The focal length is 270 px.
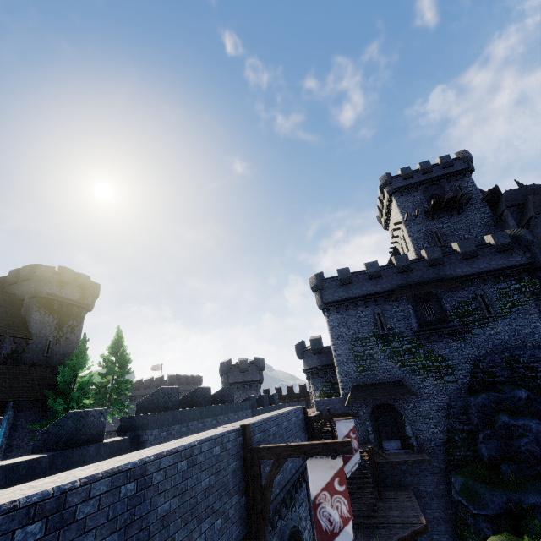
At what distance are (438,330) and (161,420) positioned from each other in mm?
24781

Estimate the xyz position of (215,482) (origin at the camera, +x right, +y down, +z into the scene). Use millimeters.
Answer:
(-1369, 5318, 6793)

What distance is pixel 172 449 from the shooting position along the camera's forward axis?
567cm

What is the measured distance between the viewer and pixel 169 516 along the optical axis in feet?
16.9

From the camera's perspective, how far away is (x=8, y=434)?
22.8m

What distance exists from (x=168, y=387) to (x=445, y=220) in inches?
1464

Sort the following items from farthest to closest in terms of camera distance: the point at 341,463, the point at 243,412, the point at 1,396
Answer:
the point at 1,396 → the point at 243,412 → the point at 341,463

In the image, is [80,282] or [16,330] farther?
[80,282]

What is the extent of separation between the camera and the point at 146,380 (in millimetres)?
53500

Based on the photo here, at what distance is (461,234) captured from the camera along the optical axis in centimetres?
3353

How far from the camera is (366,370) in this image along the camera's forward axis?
26.2m

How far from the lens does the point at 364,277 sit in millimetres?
29234

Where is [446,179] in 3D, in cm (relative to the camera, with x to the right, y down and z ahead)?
(2382, -1228, 3656)

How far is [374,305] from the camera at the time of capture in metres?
28.2

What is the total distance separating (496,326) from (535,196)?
15.5m

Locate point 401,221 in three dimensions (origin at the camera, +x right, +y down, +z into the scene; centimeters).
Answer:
(1782, -663, 3691)

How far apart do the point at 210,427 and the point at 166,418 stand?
3.61 m

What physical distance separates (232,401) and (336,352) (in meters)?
13.8

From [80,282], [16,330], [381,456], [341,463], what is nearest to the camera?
[341,463]

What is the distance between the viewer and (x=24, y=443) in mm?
23750

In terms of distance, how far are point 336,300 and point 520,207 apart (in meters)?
23.0

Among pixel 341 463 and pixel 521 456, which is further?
pixel 521 456

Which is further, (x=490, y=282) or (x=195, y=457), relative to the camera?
(x=490, y=282)
